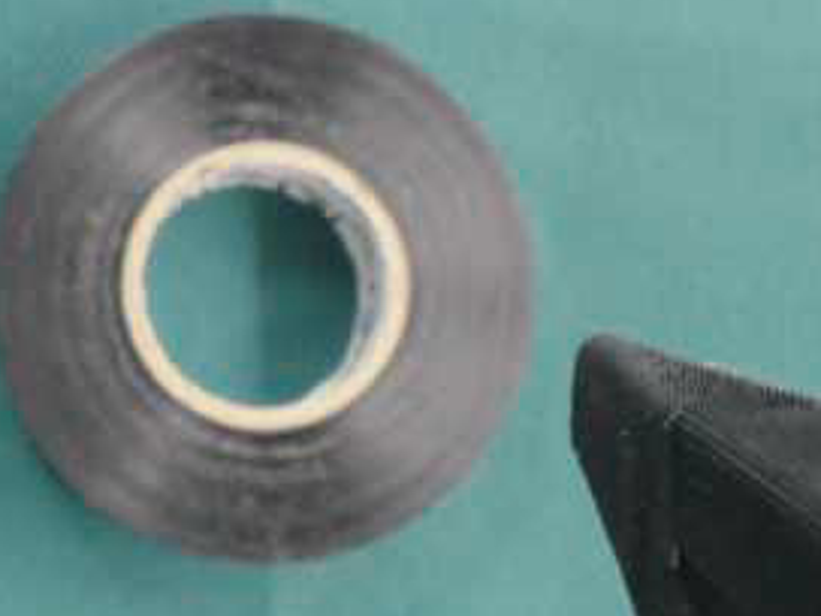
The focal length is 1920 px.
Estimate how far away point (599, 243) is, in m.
0.27
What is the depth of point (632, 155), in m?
0.27
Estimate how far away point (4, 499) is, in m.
0.26
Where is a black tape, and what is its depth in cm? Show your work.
Position in the image: (212, 487)
Endpoints: (261, 16), (261, 560)
Size in pixels = 560 − 16 = 544 px
Physical size ≈ 7.0 cm
Depth = focal length × physical size ÷ size in pixels = 1920 × 7.0 ÷ 544 = 24.7 cm
